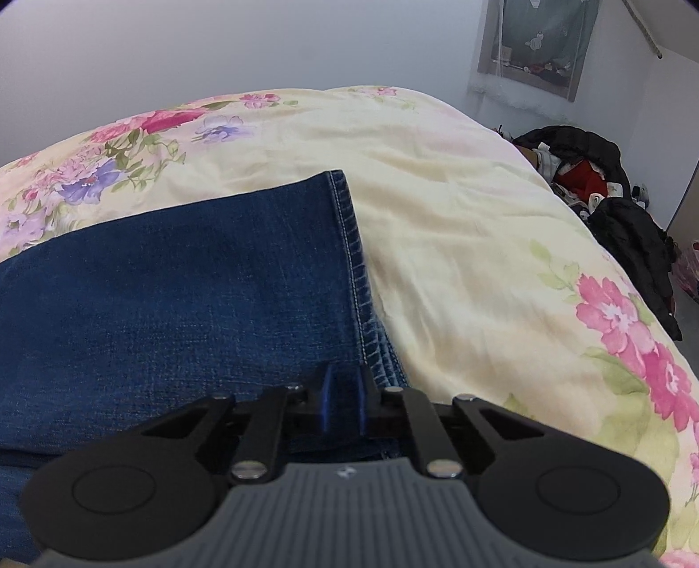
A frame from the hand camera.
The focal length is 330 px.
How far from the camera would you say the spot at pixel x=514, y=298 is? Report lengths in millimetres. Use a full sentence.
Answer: The camera is separated from the spot at pixel x=514, y=298 by 196 millimetres.
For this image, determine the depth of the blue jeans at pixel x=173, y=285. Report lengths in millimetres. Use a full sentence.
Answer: Looking through the camera, the blue jeans at pixel x=173, y=285 is about 178 millimetres away.
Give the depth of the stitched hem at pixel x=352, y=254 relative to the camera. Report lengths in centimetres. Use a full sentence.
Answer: The stitched hem at pixel x=352, y=254 lies at roughly 20 centimetres from the camera.
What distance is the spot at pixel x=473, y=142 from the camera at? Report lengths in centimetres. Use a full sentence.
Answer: Along the camera's viewing axis, the spot at pixel x=473, y=142 is 38 centimetres out.
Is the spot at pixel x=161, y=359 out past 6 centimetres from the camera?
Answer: yes
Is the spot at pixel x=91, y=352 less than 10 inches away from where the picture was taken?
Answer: yes
